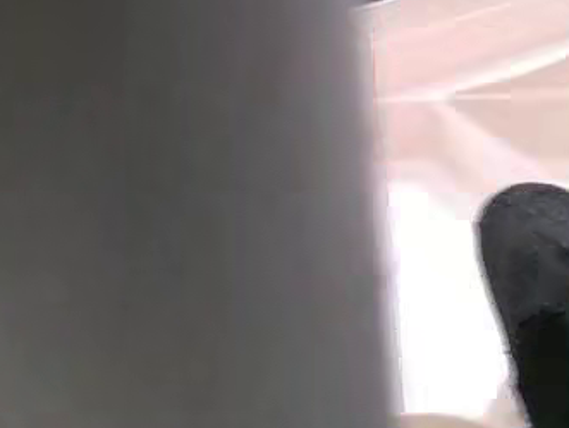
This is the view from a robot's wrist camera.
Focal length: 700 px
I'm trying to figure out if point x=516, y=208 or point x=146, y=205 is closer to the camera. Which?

Point x=146, y=205

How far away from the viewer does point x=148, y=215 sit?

5.5cm

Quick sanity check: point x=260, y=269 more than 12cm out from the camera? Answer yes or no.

No

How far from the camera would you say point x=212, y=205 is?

5.7cm

